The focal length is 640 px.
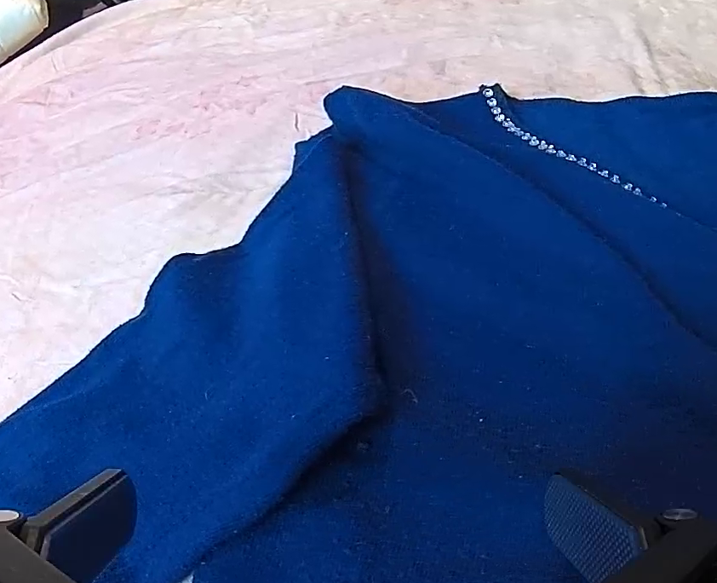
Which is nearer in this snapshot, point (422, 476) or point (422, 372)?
point (422, 476)

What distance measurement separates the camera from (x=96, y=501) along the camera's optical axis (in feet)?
0.371

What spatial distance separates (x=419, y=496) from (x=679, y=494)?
79 mm

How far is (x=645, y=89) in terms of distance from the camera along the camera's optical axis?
349 mm

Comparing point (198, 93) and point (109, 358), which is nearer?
point (109, 358)

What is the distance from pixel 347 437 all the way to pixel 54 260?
8.63 inches

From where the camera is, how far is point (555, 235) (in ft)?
0.801

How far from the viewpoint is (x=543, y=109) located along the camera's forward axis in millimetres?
341

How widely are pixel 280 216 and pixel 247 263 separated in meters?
0.031

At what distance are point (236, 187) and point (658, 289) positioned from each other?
0.225 m

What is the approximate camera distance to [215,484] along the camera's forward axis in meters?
0.198

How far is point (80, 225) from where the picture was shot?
352 mm

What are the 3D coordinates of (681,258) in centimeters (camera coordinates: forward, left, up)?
(22.7, -12.6, 1.4)

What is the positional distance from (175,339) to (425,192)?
132 mm

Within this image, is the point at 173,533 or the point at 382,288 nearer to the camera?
the point at 173,533

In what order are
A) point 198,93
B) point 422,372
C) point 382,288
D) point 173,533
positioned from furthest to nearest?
point 198,93
point 382,288
point 422,372
point 173,533

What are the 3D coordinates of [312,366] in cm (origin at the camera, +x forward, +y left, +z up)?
(21.2, 1.5, -2.5)

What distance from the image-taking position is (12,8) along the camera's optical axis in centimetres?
67.1

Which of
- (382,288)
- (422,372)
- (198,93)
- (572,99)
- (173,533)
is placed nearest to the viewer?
(173,533)

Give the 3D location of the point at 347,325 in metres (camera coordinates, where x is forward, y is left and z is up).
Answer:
(0.220, 0.004, -0.012)

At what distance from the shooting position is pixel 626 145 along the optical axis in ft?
1.000

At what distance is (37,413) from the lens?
236mm

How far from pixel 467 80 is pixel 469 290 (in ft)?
0.656
